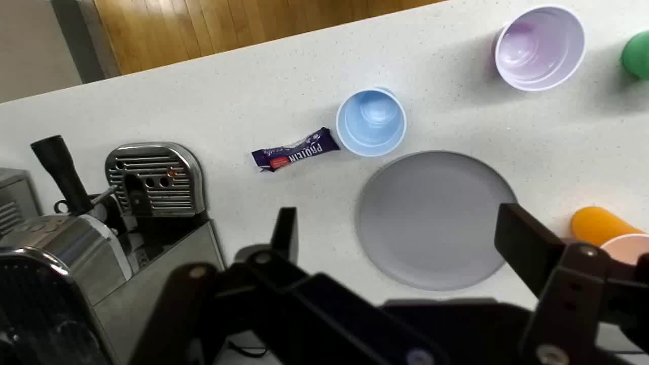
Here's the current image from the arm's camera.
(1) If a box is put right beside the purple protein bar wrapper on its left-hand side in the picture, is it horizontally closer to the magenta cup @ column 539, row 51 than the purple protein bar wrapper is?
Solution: No.
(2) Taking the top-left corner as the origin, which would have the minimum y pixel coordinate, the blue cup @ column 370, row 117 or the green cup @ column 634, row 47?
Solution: The green cup.
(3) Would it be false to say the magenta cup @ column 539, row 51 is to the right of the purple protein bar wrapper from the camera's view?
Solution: No.
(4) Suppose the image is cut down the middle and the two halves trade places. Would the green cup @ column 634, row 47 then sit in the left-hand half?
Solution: Yes.
